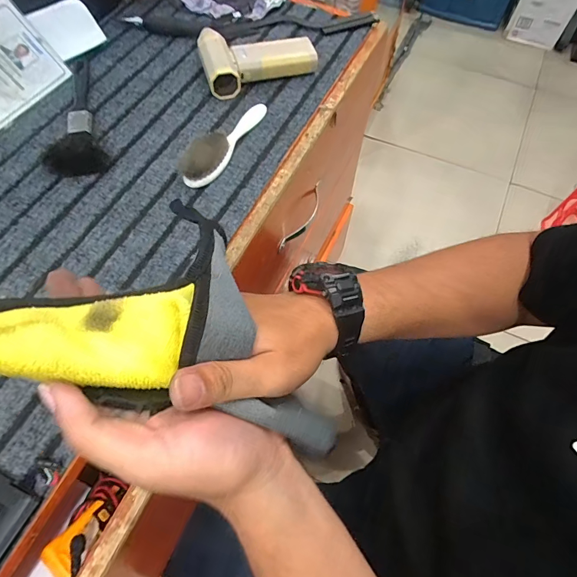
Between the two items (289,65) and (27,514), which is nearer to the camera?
(27,514)

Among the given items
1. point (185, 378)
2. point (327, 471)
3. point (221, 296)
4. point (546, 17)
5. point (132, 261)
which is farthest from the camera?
point (546, 17)

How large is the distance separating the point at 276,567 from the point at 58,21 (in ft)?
2.008

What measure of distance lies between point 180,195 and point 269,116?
151 millimetres

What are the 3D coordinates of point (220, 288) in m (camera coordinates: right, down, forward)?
(-0.038, 0.000, 0.220)

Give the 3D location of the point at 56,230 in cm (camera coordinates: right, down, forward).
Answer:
(-23.0, -5.8, 38.8)

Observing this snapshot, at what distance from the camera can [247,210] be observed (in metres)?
0.402

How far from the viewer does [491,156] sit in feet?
4.960

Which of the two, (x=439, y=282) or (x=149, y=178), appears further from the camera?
(x=149, y=178)

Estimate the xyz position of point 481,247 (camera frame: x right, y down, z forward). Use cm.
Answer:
(17.0, -3.6, 33.5)

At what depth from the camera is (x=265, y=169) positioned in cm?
42.9

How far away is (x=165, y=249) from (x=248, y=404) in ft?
0.710

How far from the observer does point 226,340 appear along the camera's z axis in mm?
208

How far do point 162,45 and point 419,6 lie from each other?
6.800 ft

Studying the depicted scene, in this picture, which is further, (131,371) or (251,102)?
(251,102)

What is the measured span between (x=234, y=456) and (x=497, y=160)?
1688 millimetres

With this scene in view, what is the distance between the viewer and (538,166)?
1523 millimetres

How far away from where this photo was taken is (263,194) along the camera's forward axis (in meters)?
0.415

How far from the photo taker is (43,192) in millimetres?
411

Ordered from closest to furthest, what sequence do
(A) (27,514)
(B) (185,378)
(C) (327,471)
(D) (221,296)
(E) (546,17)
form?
1. (B) (185,378)
2. (D) (221,296)
3. (A) (27,514)
4. (C) (327,471)
5. (E) (546,17)

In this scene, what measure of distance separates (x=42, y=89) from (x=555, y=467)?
640 millimetres

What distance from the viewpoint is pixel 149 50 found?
0.525 m

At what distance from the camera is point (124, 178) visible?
420 mm
